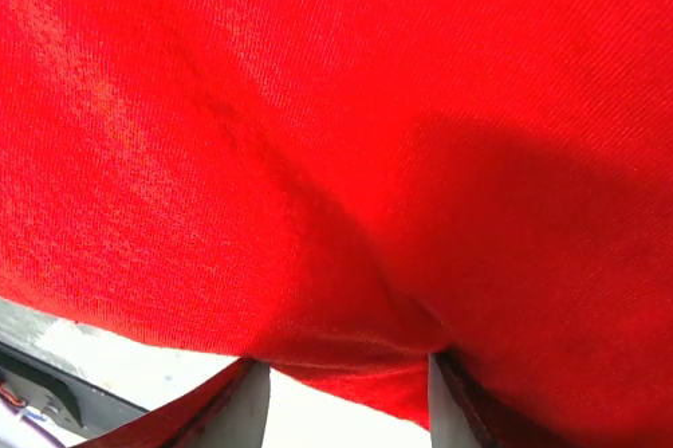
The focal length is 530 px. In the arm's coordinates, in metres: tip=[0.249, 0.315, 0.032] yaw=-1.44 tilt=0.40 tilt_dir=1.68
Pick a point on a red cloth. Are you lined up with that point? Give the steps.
Red cloth: at (330, 179)
Going straight down, the gripper lands at: (347, 361)
Offset right in the image ≈ -0.003 m
Offset up in the image ≈ 0.060 m
Image right, in the arm's axes = (cos(yaw), sin(yaw)) = (cos(-1.44), sin(-1.44)) = (0.130, -0.991)
Image up, in the arm's axes = (-sin(yaw), cos(yaw)) = (0.991, 0.130)
Move = offset right × image right + offset up × image up = -0.003 × (0.130, -0.991) + 0.060 × (0.991, 0.130) = (0.059, 0.011) m
Goal = tip + move = (0.249, 0.315) + (0.059, 0.011) = (0.308, 0.326) m
Distance to move = √(0.059² + 0.011²) = 0.060 m
Lined up (within 0.02 m)? 0.060 ≥ 0.02, so no
